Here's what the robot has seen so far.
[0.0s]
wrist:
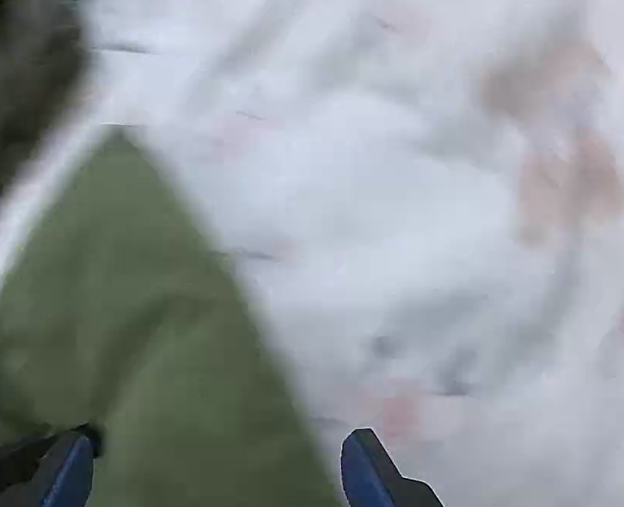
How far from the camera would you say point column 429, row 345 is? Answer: approx. 130 mm
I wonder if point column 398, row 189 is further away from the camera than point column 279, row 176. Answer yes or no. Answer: no
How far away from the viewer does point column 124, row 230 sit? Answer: approx. 205 mm
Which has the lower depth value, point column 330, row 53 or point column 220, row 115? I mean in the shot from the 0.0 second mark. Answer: point column 330, row 53
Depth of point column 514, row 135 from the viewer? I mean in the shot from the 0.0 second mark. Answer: approx. 133 mm
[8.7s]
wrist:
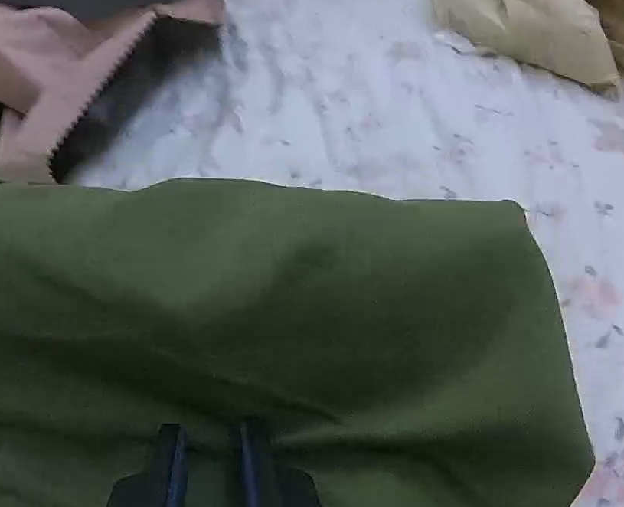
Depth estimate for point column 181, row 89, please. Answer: approx. 555 mm
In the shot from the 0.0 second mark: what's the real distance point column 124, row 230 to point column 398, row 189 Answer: approx. 126 mm
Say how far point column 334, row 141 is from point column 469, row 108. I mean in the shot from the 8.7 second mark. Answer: approx. 132 mm
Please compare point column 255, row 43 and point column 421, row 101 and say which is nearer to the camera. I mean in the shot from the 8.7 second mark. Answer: point column 421, row 101
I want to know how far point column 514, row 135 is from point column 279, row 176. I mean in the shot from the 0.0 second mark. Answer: approx. 90 mm
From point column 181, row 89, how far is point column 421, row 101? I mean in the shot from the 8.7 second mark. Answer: approx. 300 mm
